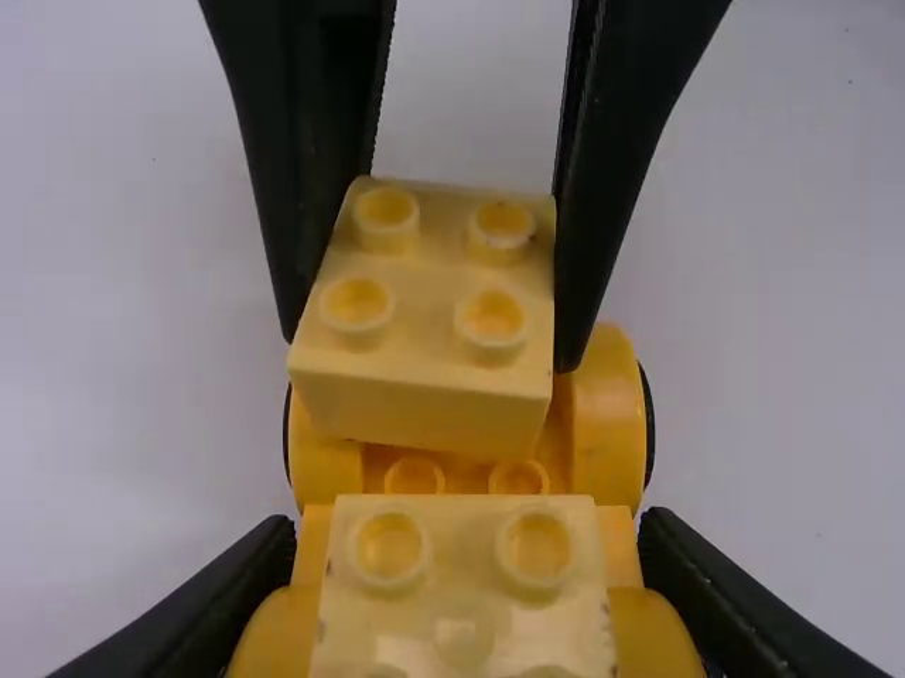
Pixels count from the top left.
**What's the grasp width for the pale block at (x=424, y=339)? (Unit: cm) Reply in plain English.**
The pale block at (x=424, y=339) is roughly 3.2 cm across.

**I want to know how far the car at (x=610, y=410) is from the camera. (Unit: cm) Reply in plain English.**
Seen from the camera, the car at (x=610, y=410) lies at a depth of 8.4 cm.

